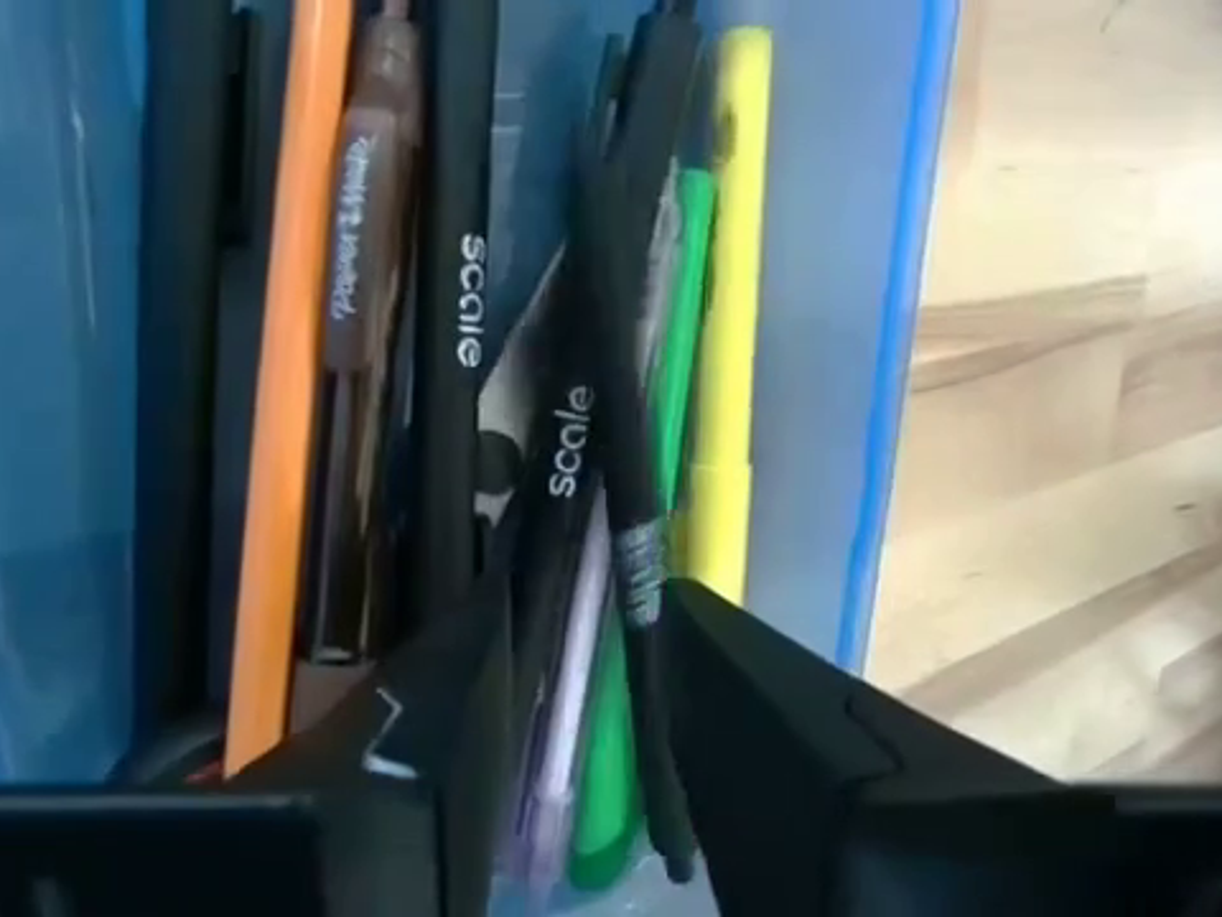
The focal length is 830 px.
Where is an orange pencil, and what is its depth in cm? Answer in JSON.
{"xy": [319, 39], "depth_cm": 11.4}
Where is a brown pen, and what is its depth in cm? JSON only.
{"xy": [347, 559], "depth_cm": 12.3}
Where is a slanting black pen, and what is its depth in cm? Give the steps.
Pixel: (467, 52)
Edges: (416, 313), (485, 315)
Size in the image = √((485 - 416)² + (315 - 313)²) = 69 px
Real size ≈ 1.1 cm
Depth = focal length × real size / size in the image = 830 × 1.1 / 69 = 13.2 cm
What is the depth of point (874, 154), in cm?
18.7
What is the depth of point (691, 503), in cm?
15.4
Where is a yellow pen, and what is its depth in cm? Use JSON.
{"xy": [721, 436], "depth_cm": 15.0}
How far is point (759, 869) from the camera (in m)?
0.07
